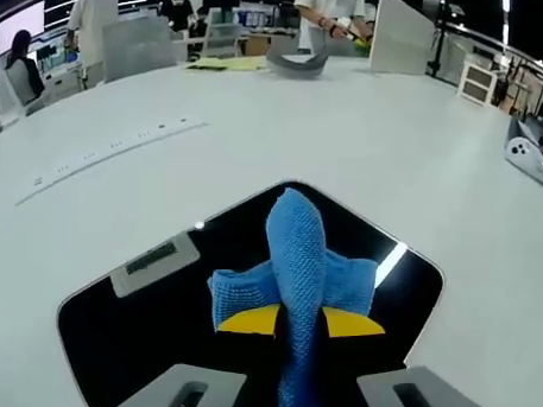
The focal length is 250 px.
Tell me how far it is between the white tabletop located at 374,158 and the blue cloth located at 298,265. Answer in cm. 21.9 cm
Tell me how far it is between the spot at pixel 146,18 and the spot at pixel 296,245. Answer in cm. 166.0 cm
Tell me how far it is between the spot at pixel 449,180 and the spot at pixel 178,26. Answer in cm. 458.1 cm
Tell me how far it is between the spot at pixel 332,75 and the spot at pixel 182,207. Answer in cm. 69.2 cm
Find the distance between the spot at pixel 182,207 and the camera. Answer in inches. 8.1 in
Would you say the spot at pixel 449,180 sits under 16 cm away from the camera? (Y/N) N
